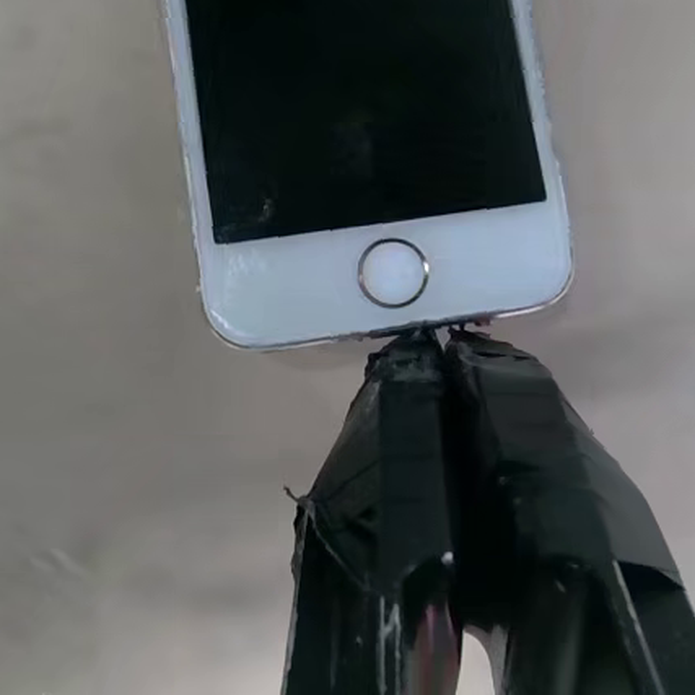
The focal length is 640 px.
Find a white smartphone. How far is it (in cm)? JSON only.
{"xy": [373, 170], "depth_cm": 9.2}
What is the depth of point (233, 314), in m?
0.09
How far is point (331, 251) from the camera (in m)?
0.09
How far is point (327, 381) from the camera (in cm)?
11.2
